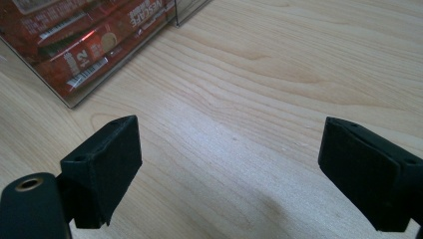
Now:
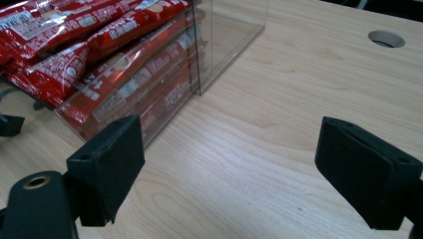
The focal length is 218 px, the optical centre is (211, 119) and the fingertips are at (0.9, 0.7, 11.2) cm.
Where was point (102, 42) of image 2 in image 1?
out of view
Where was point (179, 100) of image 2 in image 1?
[149, 26]
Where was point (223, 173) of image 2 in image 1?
[203, 106]
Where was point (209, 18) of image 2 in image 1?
out of view
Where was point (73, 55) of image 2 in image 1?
out of view
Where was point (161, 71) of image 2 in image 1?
out of view
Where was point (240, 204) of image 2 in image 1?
[223, 139]
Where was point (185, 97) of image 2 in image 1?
[158, 25]
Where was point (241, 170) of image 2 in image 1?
[225, 103]
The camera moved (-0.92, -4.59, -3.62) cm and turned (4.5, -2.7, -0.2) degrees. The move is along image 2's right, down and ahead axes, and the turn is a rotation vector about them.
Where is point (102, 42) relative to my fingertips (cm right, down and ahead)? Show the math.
Match in image 1: out of view, so can't triangulate
Estimated depth ≈ 13.8 cm
Right of the camera = (x − centre x) × depth ÷ focal length = (102 − 211) × 13.8 ÷ 218 = -6.9 cm
Down from the camera = (y − centre y) × depth ÷ focal length = (42 − 119) × 13.8 ÷ 218 = -4.9 cm
Offset = (right, down, depth) − fingertips = (-6.9, -4.9, 13.8) − (0.9, 0.7, 11.2) = (-7.8, -5.6, 2.6) cm
Between the fingers? no
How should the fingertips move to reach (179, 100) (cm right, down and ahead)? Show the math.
Match in image 1: (149, 26)
Lens distortion: small
Corrected for the turn = (149, 26) rotated by (-4.5, 2.7, 0.2) degrees = (162, 46)
Shift in y = 46 − 100 = -54 px
Pixels from centre = 46 − 119 = -73 px
Depth = (focal length × move down − pixels from centre × move ahead) ÷ shift = (218 × (-4.59) − (-73) × (-3.62)) ÷ (-54) = (-1000.62 − 264.26) ÷ (-54) = -1264.88 ÷ (-54) = 23.4 cm
Right of the camera = (x − centre x) × depth ÷ focal length = (179 − 211) × 23.4 ÷ 218 = -3.4 cm
Down from the camera = (y − centre y) × depth ÷ focal length = (100 − 119) × 23.4 ÷ 218 = -2.0 cm
Offset = (right, down, depth) − fingertips = (-3.4, -2.0, 23.4) − (0.9, 0.7, 11.2) = (-4.3, -2.7, 12.2) cm
Between the fingers? no
